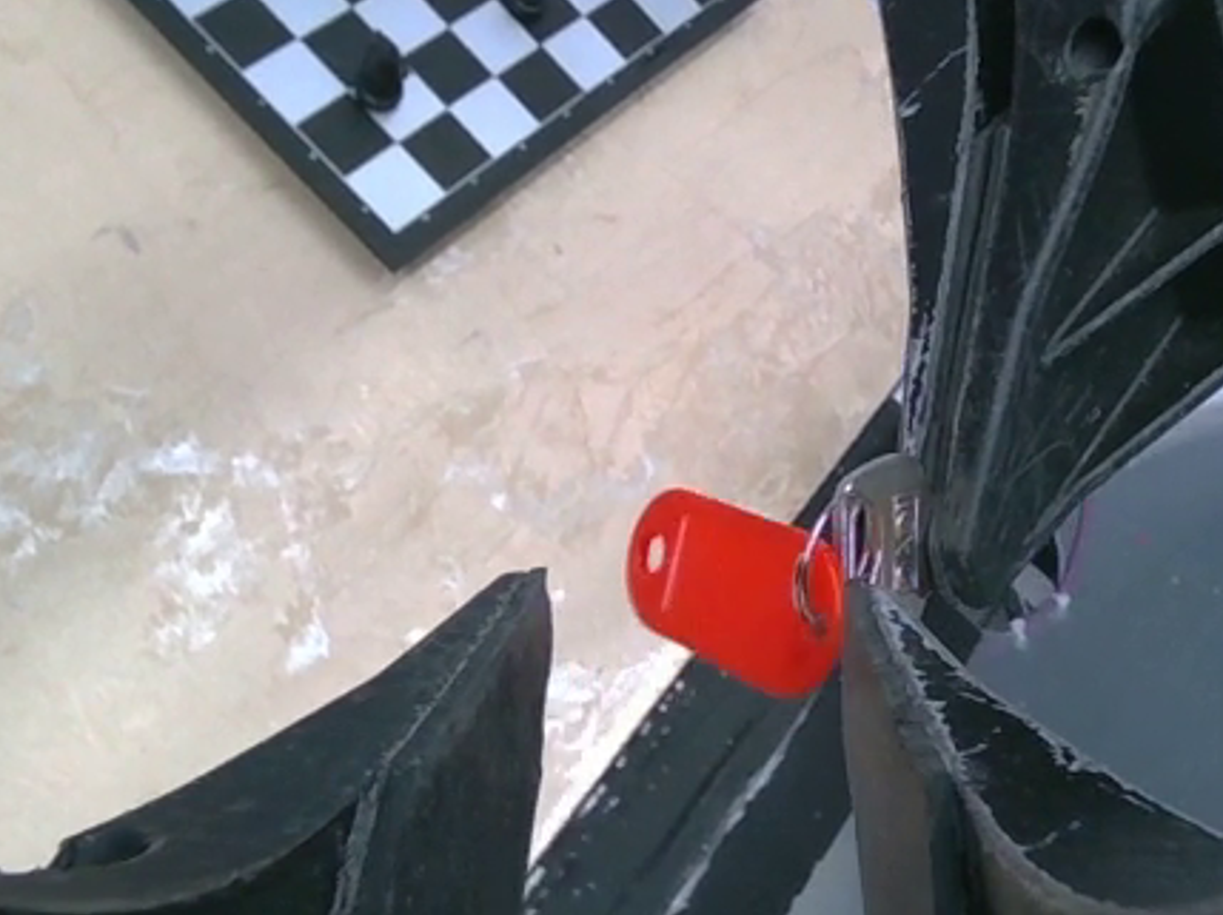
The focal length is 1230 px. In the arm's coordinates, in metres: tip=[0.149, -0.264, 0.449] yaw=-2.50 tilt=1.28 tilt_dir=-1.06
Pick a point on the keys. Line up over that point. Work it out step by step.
Keys: pixel (736, 588)
Where the gripper would land: (299, 829)
Offset right in the image: about 0.013 m
Offset up in the image: about 0.007 m
Image right, in the arm's axes = (cos(yaw), sin(yaw)) = (cos(-2.50), sin(-2.50)) = (-0.801, -0.598)
Image up, in the arm's axes = (-sin(yaw), cos(yaw)) = (0.598, -0.801)
Move = offset right * image right + offset up * image up = 0.013 * (-0.801, -0.598) + 0.007 * (0.598, -0.801) = (-0.006, -0.013) m
Goal = tip + move = (0.149, -0.264) + (-0.006, -0.013) = (0.143, -0.277) m
Length of the move = sqrt((-0.006)^2 + (-0.013)^2) = 0.014 m
Lined up already (within 0.02 m)? 0.014 < 0.02, so yes
